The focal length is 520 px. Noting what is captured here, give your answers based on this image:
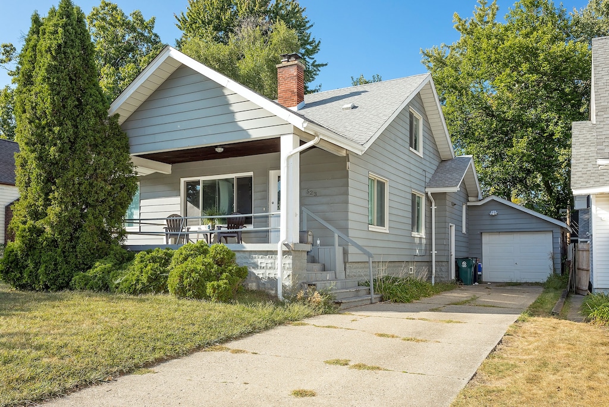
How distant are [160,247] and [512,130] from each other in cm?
1957

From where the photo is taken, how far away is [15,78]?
1055 centimetres

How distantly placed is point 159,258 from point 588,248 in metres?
10.9

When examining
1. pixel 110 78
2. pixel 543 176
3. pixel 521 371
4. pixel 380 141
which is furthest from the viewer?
pixel 110 78

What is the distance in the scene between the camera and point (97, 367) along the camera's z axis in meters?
4.95

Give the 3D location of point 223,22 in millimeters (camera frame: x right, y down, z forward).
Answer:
(-5151, -11537, 33031)

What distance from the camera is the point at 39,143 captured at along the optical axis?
10.1 metres

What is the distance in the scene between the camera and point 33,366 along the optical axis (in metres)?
4.76

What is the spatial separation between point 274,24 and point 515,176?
17.0 m

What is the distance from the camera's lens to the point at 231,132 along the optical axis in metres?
10.4

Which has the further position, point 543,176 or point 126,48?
point 126,48

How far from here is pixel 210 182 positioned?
14.0 metres

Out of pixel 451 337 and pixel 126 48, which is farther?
pixel 126 48

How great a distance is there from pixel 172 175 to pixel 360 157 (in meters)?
5.51

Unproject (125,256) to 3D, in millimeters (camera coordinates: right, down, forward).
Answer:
(-3669, 1093, 10609)

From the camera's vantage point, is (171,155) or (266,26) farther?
(266,26)

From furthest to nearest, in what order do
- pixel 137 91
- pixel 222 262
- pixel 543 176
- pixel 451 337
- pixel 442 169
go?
1. pixel 543 176
2. pixel 442 169
3. pixel 137 91
4. pixel 222 262
5. pixel 451 337

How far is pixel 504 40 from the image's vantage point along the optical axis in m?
25.2

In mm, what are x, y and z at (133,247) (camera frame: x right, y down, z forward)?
(-3854, 999, 11648)

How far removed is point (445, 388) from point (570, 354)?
229cm

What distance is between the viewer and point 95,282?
970 centimetres

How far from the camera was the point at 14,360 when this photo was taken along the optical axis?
491cm

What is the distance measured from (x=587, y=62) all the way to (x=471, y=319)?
19353mm
